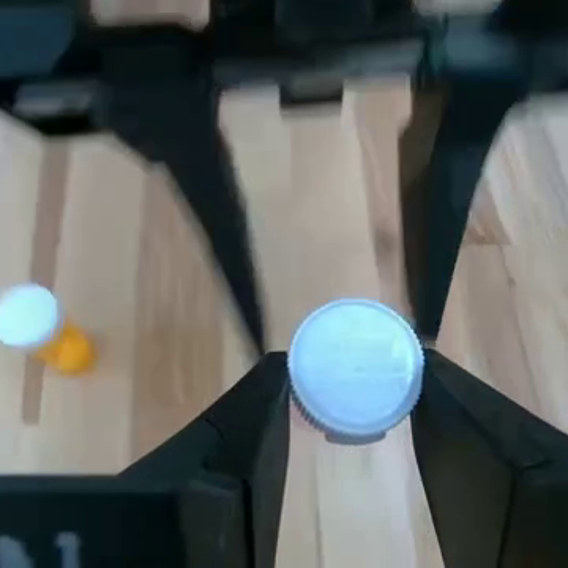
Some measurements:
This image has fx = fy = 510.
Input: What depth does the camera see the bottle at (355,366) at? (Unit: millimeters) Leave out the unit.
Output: 96
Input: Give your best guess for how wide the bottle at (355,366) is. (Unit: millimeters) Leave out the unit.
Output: 25
